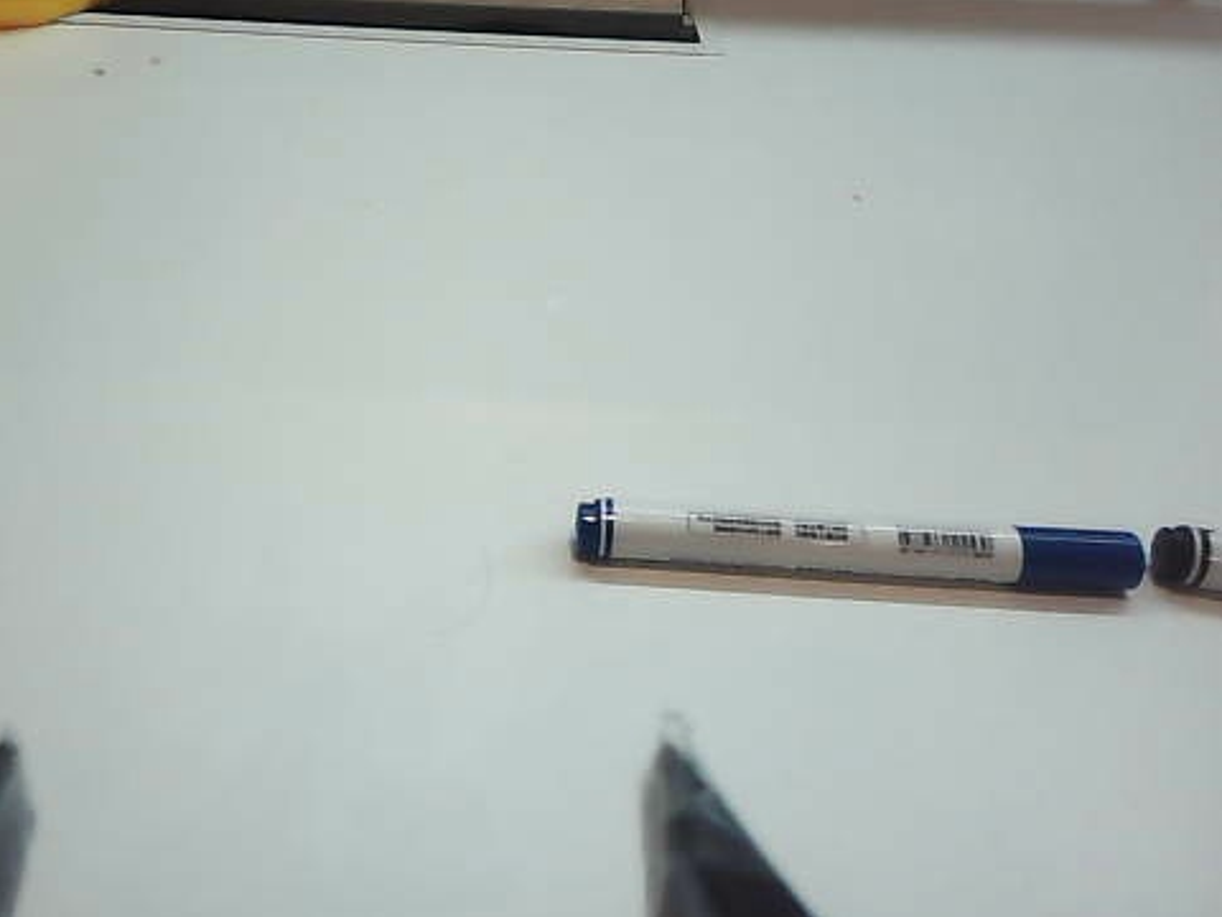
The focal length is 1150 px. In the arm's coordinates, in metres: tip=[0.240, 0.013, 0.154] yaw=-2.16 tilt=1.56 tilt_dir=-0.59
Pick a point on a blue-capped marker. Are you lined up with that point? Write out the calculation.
Blue-capped marker: at (859, 546)
Spot straight below the gripper: below the image
Gap right in the image: about 0.112 m
Gap up in the image: about 0.169 m
Image right, in the arm's axes = (cos(yaw), sin(yaw)) = (cos(-2.16), sin(-2.16)) = (-0.556, -0.831)
Image up, in the arm's axes = (-sin(yaw), cos(yaw)) = (0.831, -0.556)
Move = gap right * image right + gap up * image up = 0.112 * (-0.556, -0.831) + 0.169 * (0.831, -0.556) = (0.078, -0.187) m
New position = tip + move = (0.240, 0.013) + (0.078, -0.187) = (0.318, -0.174) m
Length of the move = sqrt(0.078^2 + (-0.187)^2) = 0.203 m
Lined up (within 0.02 m)? 0.203 >= 0.02, so no
